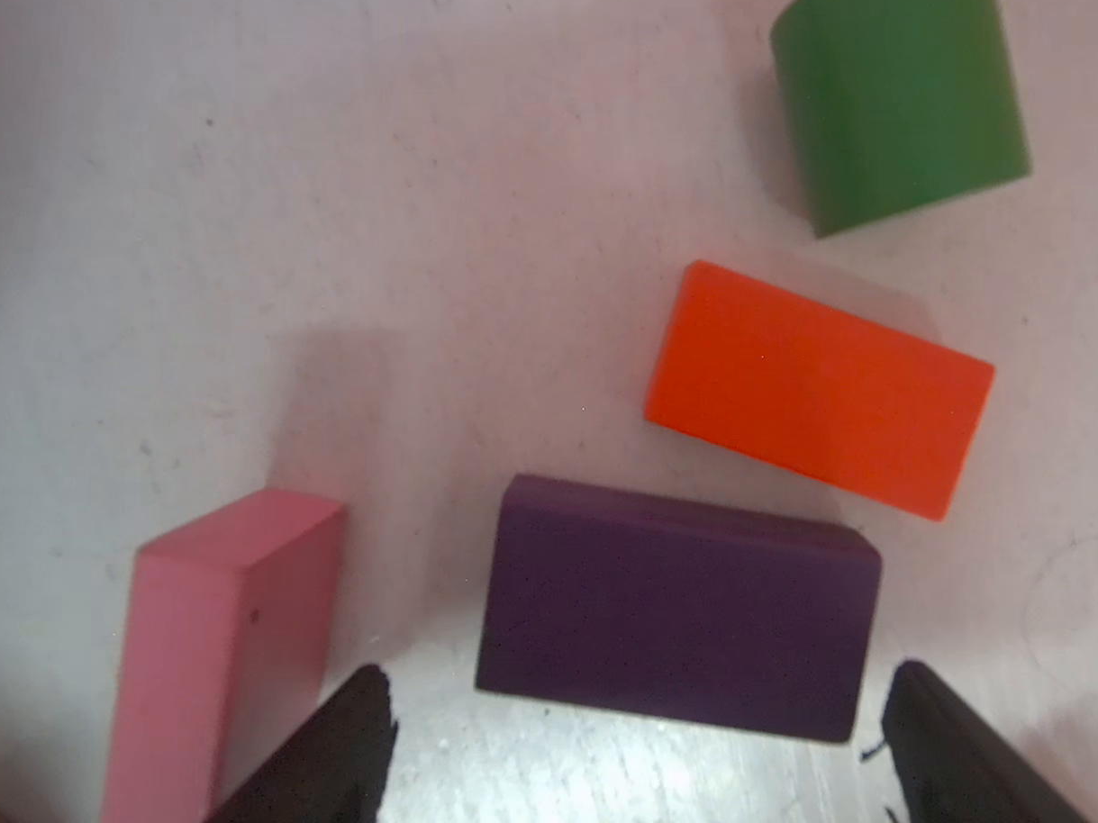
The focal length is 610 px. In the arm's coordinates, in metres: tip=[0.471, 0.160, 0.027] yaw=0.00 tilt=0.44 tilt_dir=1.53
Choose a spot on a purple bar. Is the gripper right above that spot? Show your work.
Purple bar: at (673, 609)
Spot straight below the gripper: (641, 687)
Error right in the picture ≈ 0.005 m
Error up in the picture ≈ 0.012 m
Picture right, in the arm's axes = (cos(yaw), sin(yaw)) = (cos(0.00), sin(0.00)) = (1.000, 0.000)
Picture up, in the arm's axes = (-sin(yaw), cos(yaw)) = (0.000, 1.000)
Move = error right × picture right + error up × picture up = 0.005 × (1.000, 0.000) + 0.012 × (0.000, 1.000) = (0.005, 0.012) m
Goal = tip + move = (0.471, 0.160) + (0.005, 0.012) = (0.476, 0.172) m
Length of the move = √(0.005² + 0.012²) = 0.013 m
Lined up (within 0.02 m)? 0.013 < 0.02, so yes
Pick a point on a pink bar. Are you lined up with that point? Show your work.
Pink bar: at (214, 655)
Spot straight below the gripper: (641, 687)
Error right in the picture ≈ -0.056 m
Error up in the picture ≈ 0.013 m
Picture right, in the arm's axes = (cos(yaw), sin(yaw)) = (cos(0.00), sin(0.00)) = (1.000, 0.000)
Picture up, in the arm's axes = (-sin(yaw), cos(yaw)) = (0.000, 1.000)
Move = error right × picture right + error up × picture up = -0.056 × (1.000, 0.000) + 0.013 × (0.000, 1.000) = (-0.056, 0.013) m
Goal = tip + move = (0.471, 0.160) + (-0.056, 0.013) = (0.415, 0.173) m
Length of the move = √((-0.056)² + 0.013²) = 0.057 m
Lined up (within 0.02 m)? 0.057 ≥ 0.02, so no
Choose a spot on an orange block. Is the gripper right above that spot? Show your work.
Orange block: at (816, 384)
Spot straight below the gripper: (641, 687)
Error right in the picture ≈ 0.027 m
Error up in the picture ≈ 0.046 m
Picture right, in the arm's axes = (cos(yaw), sin(yaw)) = (cos(0.00), sin(0.00)) = (1.000, 0.000)
Picture up, in the arm's axes = (-sin(yaw), cos(yaw)) = (0.000, 1.000)
Move = error right × picture right + error up × picture up = 0.027 × (1.000, 0.000) + 0.046 × (0.000, 1.000) = (0.027, 0.046) m
Goal = tip + move = (0.471, 0.160) + (0.027, 0.046) = (0.498, 0.206) m
Length of the move = √(0.027² + 0.046²) = 0.053 m
Lined up (within 0.02 m)? 0.053 ≥ 0.02, so no
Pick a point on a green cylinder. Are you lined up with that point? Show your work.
Green cylinder: at (899, 75)
Spot straight below the gripper: (641, 687)
Error right in the picture ≈ 0.032 m
Error up in the picture ≈ 0.085 m
Picture right, in the arm's axes = (cos(yaw), sin(yaw)) = (cos(0.00), sin(0.00)) = (1.000, 0.000)
Picture up, in the arm's axes = (-sin(yaw), cos(yaw)) = (0.000, 1.000)
Move = error right × picture right + error up × picture up = 0.032 × (1.000, 0.000) + 0.085 × (0.000, 1.000) = (0.032, 0.085) m
Goal = tip + move = (0.471, 0.160) + (0.032, 0.085) = (0.503, 0.245) m
Length of the move = √(0.032² + 0.085²) = 0.091 m
Lined up (within 0.02 m)? 0.091 ≥ 0.02, so no
